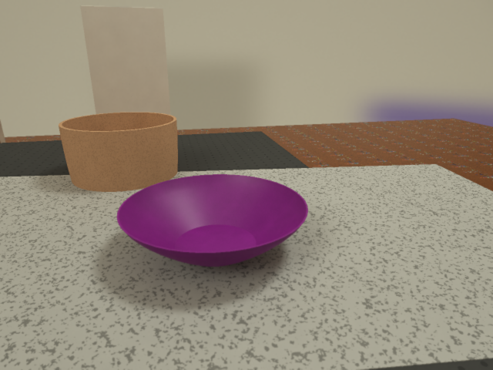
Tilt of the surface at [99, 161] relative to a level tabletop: 88°
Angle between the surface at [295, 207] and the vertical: 41°
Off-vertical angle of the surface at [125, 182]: 4°
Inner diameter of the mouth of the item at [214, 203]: 147 mm
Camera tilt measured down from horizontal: 20°
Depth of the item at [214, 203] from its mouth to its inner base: 36 mm
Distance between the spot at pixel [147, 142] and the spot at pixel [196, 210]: 123 mm
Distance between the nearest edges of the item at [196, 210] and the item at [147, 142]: 89 mm
